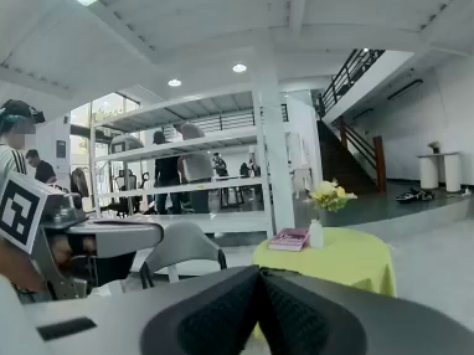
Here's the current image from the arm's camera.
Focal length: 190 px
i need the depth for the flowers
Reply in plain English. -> Looks like 77.9 cm.
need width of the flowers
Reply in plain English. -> Maybe 14.2 cm.
